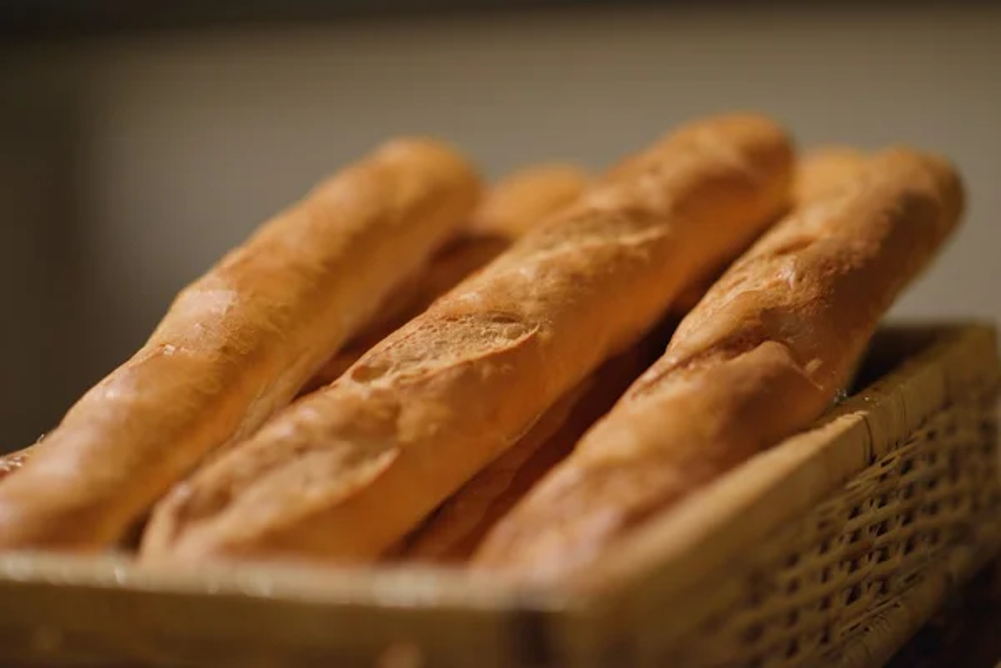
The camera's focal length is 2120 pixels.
- width of the golden brown baguette at pixel (479, 358) in scene: 2.2 inches
- camera depth of the golden brown baguette at pixel (479, 358): 30.4 inches
